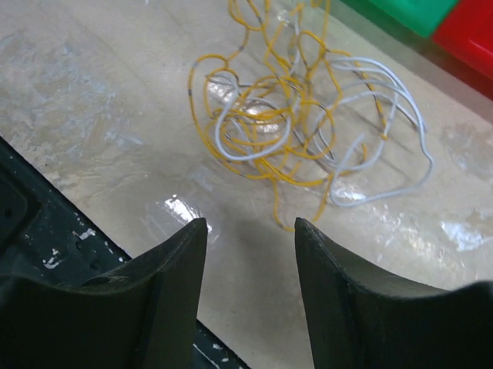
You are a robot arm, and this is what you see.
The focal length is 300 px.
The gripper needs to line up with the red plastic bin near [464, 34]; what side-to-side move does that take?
right by 10.8 centimetres
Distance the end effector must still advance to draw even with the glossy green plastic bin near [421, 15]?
about 8.8 centimetres
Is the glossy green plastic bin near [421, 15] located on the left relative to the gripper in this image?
no
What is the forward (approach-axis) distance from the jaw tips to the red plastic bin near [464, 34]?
about 7.5 centimetres
